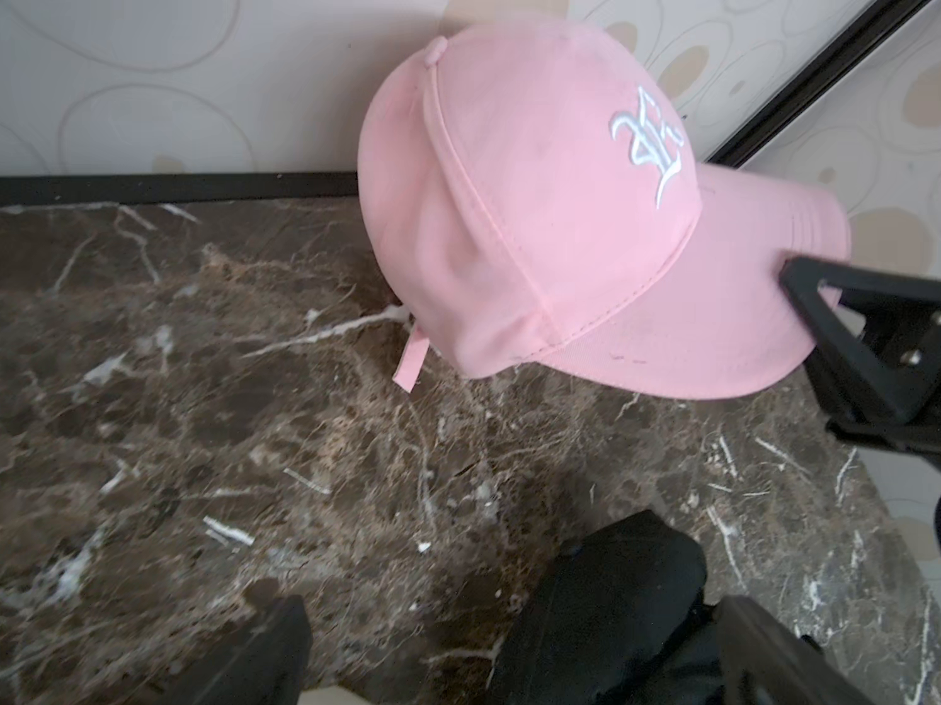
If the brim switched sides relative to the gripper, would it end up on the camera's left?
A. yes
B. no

A. yes

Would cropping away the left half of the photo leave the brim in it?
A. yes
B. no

A. yes

